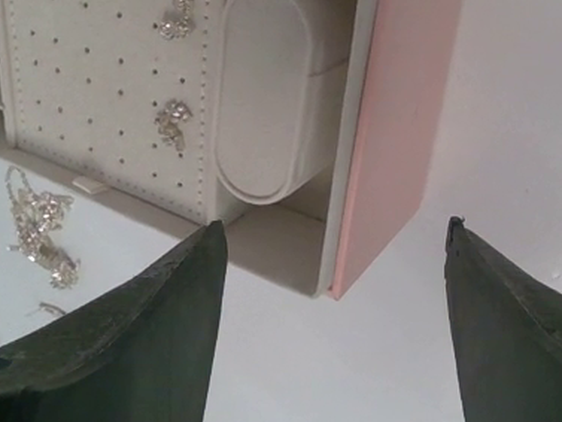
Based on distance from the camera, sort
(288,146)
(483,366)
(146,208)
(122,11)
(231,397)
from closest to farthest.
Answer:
(483,366)
(288,146)
(122,11)
(146,208)
(231,397)

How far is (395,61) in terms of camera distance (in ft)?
0.620

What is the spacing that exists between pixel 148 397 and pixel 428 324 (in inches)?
8.91

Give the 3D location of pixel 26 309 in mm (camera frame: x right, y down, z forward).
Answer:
(-183, 70, 491)

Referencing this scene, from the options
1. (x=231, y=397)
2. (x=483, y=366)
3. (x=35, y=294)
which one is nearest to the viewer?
(x=483, y=366)

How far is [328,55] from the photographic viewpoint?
179 millimetres

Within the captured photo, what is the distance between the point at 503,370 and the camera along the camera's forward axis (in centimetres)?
9.8

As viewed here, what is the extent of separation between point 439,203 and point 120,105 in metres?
0.135

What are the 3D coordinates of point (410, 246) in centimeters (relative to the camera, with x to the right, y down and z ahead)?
(5.9, 1.6, 28.7)

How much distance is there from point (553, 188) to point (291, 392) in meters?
0.198

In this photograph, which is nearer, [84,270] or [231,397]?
[231,397]

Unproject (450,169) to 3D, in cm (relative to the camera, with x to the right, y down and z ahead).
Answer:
(7.1, -1.7, 26.1)

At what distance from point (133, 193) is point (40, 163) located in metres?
0.051

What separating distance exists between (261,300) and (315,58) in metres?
0.200

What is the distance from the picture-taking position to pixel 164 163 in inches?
9.35

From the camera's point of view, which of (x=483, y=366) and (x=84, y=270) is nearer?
(x=483, y=366)

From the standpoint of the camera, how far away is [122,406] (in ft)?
0.272

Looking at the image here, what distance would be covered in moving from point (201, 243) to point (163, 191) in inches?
4.63

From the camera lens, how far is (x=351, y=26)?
182mm

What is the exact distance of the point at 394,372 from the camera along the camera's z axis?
324mm

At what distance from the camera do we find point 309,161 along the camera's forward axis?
0.200m

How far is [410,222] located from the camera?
282 millimetres

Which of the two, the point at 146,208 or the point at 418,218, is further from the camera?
the point at 418,218
